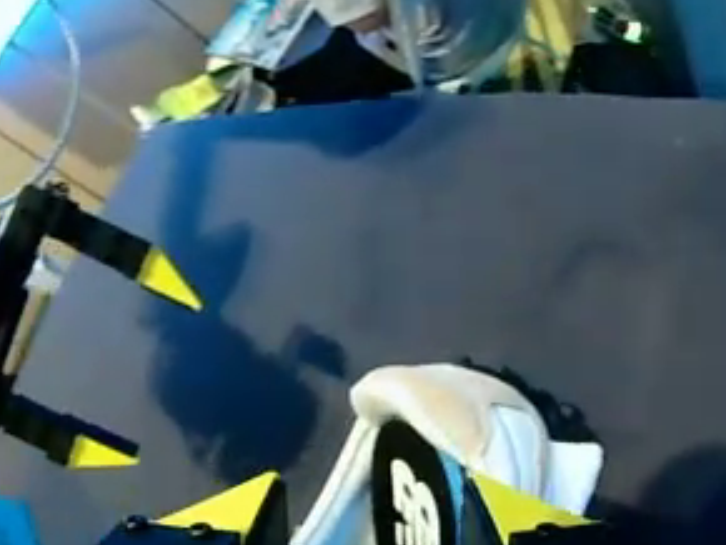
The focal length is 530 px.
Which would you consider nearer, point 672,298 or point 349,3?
point 672,298

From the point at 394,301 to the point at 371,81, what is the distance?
2.981 ft

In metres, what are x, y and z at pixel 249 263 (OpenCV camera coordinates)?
(-0.108, -0.008, 0.497)

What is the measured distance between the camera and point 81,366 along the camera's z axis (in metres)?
0.658

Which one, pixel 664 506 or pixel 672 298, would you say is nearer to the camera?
pixel 664 506

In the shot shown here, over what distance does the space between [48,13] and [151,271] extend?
186.3 centimetres

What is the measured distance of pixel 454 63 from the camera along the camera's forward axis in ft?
3.234

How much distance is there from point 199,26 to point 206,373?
1.766 metres

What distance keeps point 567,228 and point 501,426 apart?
0.540 feet

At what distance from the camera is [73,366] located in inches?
26.59

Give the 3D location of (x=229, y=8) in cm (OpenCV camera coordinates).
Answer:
(-51.2, -100.0, 178.8)

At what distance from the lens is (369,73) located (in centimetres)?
113.2

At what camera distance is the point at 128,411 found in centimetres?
51.9

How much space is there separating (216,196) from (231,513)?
0.558 m

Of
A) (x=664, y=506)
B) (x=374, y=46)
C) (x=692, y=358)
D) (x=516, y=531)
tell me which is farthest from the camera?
(x=374, y=46)

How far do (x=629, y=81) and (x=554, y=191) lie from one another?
0.717 m

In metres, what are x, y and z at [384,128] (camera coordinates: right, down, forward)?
(0.019, -0.129, 0.464)

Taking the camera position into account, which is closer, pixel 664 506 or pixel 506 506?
pixel 506 506

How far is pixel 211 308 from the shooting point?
502 mm

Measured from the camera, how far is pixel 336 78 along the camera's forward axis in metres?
1.189

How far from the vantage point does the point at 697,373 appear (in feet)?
0.712

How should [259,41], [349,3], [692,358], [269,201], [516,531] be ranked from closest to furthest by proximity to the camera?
[516,531], [692,358], [269,201], [349,3], [259,41]

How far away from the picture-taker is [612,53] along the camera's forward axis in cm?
89.0
